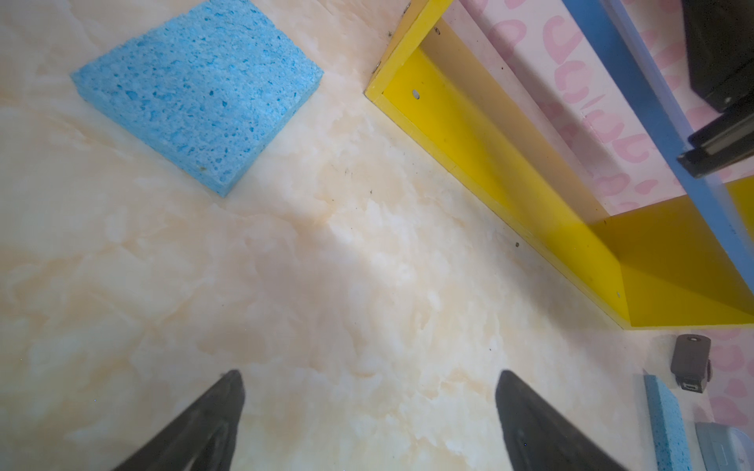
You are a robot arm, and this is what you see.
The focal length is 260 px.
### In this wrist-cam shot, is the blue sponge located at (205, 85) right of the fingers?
No.

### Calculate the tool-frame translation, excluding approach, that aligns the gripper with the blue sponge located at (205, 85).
Left 8.9 cm, up 9.2 cm.

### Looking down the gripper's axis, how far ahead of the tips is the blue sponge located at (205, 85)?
About 10.7 cm.

